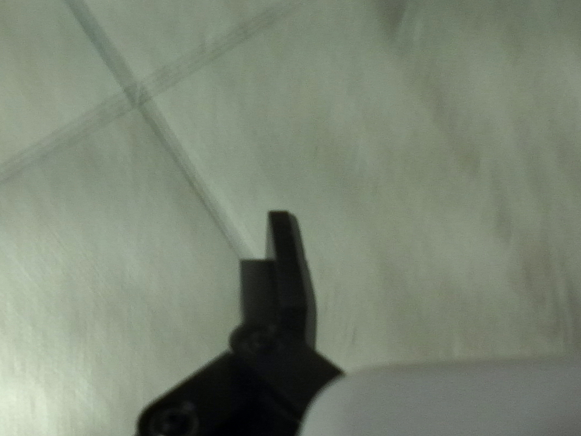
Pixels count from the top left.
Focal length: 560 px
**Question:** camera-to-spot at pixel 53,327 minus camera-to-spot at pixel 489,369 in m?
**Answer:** 0.226

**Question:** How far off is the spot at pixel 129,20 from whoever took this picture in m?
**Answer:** 0.293

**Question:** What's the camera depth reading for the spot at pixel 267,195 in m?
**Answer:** 0.322

